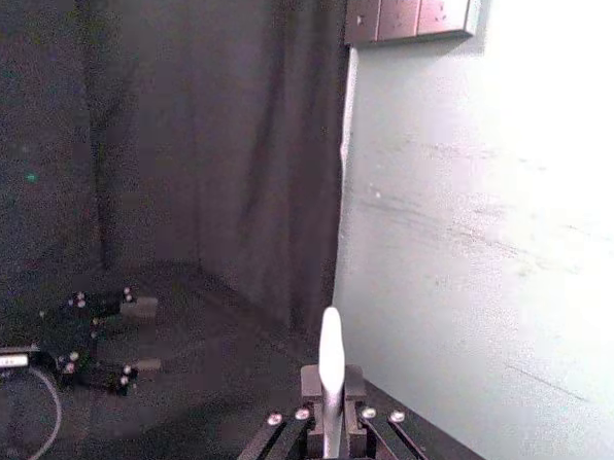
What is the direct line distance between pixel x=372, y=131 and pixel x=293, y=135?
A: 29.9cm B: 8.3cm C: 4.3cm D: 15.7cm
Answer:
D
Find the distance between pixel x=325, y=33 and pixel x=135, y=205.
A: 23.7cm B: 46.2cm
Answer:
B
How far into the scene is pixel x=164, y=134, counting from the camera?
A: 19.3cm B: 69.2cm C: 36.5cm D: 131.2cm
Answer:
B
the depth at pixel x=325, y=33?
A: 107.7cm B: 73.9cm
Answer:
B
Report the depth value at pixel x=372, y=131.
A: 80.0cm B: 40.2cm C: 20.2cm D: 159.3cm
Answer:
A
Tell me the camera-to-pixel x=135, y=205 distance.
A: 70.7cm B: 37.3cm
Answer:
A
